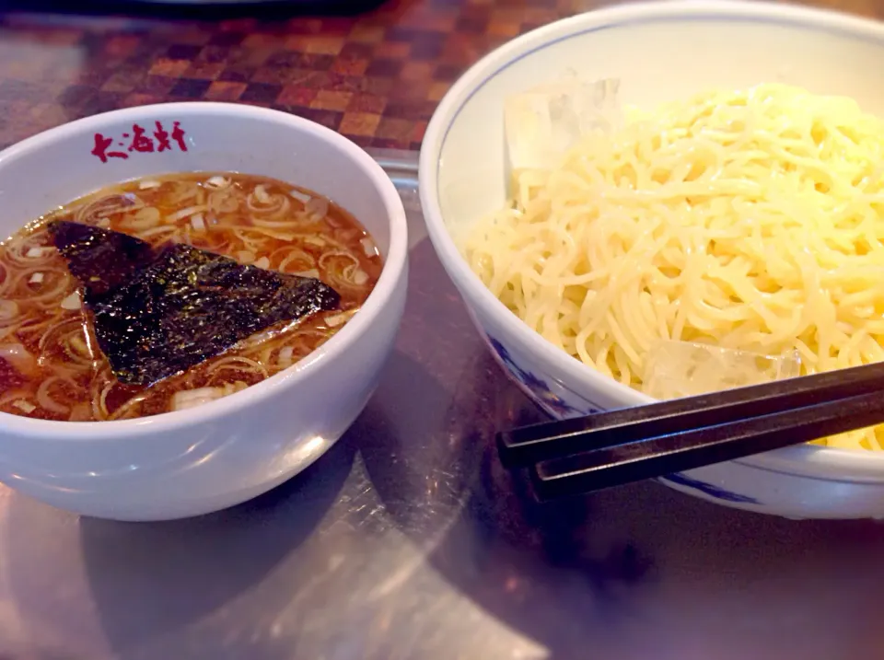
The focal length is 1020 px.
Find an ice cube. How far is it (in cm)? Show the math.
Pixel: (710, 369)
Edge pixels: (645, 371), (800, 365)
Span in pixels = √((800 - 645)² + (371 - 365)²) = 155 px
Physical span ≈ 4.4 cm
Depth = focal length × physical span / span in pixels = 1020 × 4.4 / 155 = 29.0 cm
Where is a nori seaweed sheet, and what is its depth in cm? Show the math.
Pixel: (174, 301)
Edge pixels: (72, 273), (334, 306)
Span in pixels = √((334 - 72)² + (306 - 273)²) = 264 px
Physical span ≈ 8.2 cm
Depth = focal length × physical span / span in pixels = 1020 × 8.2 / 264 = 31.7 cm
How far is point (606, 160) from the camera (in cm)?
36.0
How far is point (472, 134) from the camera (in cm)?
35.5
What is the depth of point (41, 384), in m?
0.296
